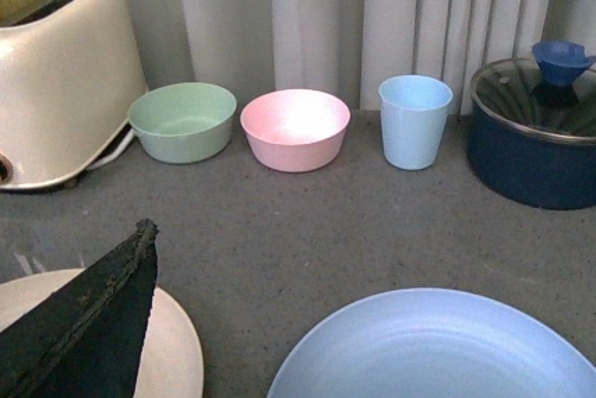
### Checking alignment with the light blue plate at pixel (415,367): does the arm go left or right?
Right.

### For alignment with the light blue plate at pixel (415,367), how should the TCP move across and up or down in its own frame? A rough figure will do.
Right: 2 inches and down: 11 inches.

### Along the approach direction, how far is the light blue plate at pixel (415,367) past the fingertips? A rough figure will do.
7 inches.

